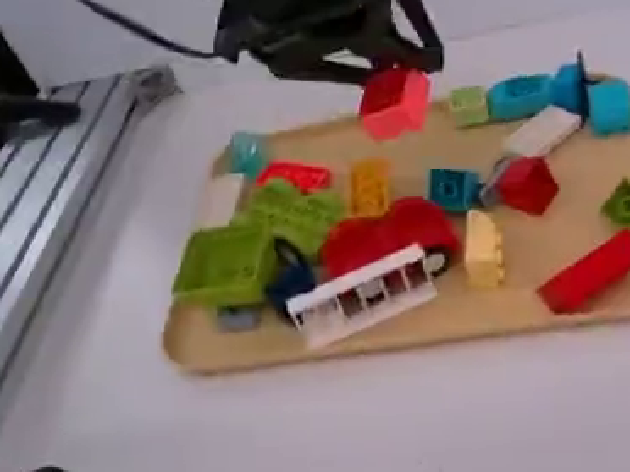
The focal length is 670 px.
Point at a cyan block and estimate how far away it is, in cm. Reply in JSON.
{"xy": [520, 97], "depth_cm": 57.4}
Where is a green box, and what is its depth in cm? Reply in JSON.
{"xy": [227, 263], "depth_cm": 50.6}
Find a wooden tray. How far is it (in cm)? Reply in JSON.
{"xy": [588, 164], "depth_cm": 52.5}
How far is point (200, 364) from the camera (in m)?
0.462
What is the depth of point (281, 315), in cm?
47.4
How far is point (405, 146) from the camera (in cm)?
59.5
